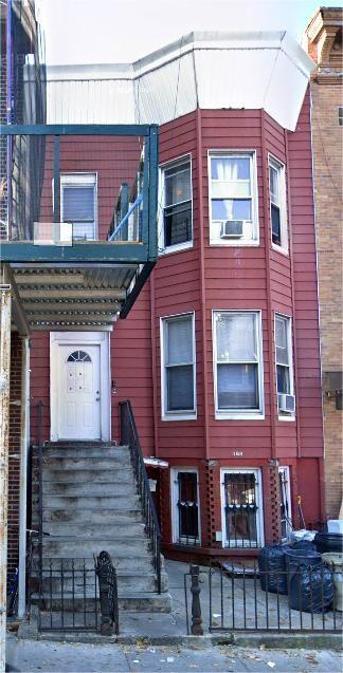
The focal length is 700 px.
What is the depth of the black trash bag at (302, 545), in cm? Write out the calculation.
Edge pixels: (291, 544), (316, 547)
Real size ≈ 35.2 cm
Size in the image = √((316 − 291)² + (547 − 544)²) = 25 px
Depth = focal length × real size / size in the image = 700 × 35.2 / 25 = 985.6 cm
